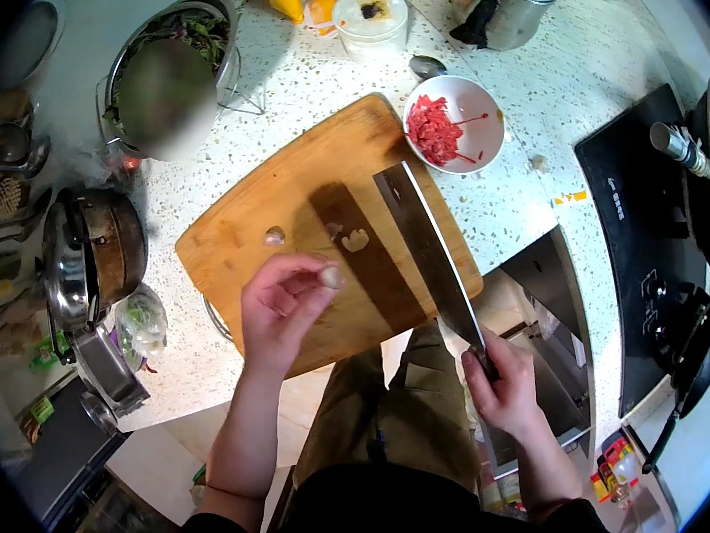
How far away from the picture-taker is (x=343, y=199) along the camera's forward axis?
33.2 cm

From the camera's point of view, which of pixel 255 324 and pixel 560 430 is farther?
pixel 560 430

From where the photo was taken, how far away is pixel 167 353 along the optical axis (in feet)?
1.611

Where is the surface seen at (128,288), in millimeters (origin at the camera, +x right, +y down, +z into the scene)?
(-441, 47, 395)

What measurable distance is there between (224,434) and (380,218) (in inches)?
12.89

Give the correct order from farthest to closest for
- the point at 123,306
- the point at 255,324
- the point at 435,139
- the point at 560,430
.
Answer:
1. the point at 560,430
2. the point at 123,306
3. the point at 435,139
4. the point at 255,324

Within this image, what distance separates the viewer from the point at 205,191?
37.2 centimetres

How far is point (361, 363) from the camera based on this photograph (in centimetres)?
78.0

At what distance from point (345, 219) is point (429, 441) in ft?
1.433

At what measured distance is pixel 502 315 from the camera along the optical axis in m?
1.159

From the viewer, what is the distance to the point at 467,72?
0.273m

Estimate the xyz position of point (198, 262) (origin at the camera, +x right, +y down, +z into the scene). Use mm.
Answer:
(-251, -5, 387)

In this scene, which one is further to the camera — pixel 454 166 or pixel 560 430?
pixel 560 430

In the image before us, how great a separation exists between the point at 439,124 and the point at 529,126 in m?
0.141

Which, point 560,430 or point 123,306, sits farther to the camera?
point 560,430

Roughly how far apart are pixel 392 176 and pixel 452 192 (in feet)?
0.267

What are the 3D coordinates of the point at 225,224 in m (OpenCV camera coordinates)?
(-0.189, -0.060, 0.363)

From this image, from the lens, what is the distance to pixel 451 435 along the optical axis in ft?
1.444

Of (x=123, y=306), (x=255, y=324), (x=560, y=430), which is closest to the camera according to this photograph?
(x=255, y=324)

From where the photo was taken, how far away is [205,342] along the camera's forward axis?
1.493ft

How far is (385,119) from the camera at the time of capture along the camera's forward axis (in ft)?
0.962

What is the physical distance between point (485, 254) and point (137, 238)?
587mm

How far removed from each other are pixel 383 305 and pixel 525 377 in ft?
0.667
